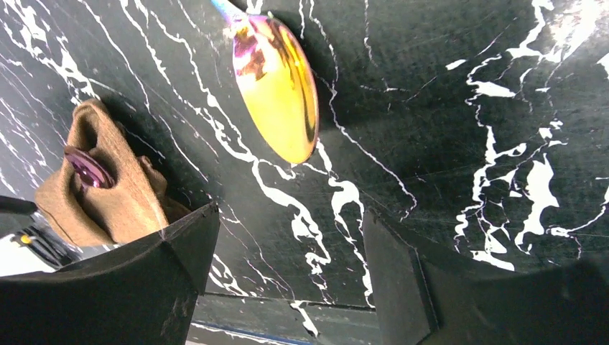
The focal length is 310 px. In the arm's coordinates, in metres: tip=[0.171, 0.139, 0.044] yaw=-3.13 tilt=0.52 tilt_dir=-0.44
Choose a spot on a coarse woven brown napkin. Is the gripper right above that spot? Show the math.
Coarse woven brown napkin: at (121, 212)
Where the gripper would land: (318, 174)
Gap right in the picture ≈ -0.175 m
Gap up in the picture ≈ -0.086 m
Picture right, in the arm's axes = (cos(yaw), sin(yaw)) = (cos(-3.13), sin(-3.13)) = (-1.000, -0.012)
Picture up, in the arm's axes = (-sin(yaw), cos(yaw)) = (0.012, -1.000)
Move = gap right * picture right + gap up * picture up = -0.175 * (-1.000, -0.012) + (-0.086) * (0.012, -1.000) = (0.174, 0.088) m
New position = tip + move = (0.171, 0.139) + (0.174, 0.088) = (0.345, 0.227) m
Distance to move = sqrt(0.174^2 + 0.088^2) = 0.195 m
Lined up (within 0.02 m)? 0.195 >= 0.02, so no
